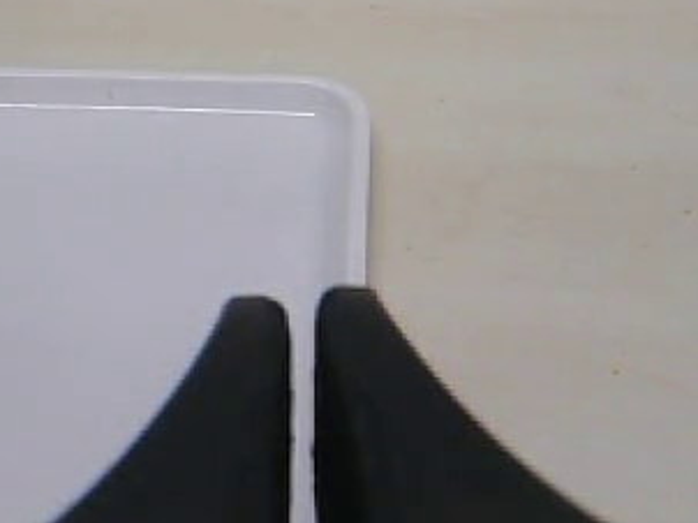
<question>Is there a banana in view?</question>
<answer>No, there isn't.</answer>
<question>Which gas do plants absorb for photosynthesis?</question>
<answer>Carbon dioxide.</answer>
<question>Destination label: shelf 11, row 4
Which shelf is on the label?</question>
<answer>The label says shelf 11.</answer>
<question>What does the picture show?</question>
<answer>Two dark gripper fingers are above an empty, pale tray with rounded corners on a light, speckled surface.</answer>
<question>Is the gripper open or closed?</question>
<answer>Nearly closed, with a narrow gap.</answer>
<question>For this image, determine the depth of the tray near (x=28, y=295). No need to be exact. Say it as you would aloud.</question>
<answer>three hundred eighty-five millimetres</answer>
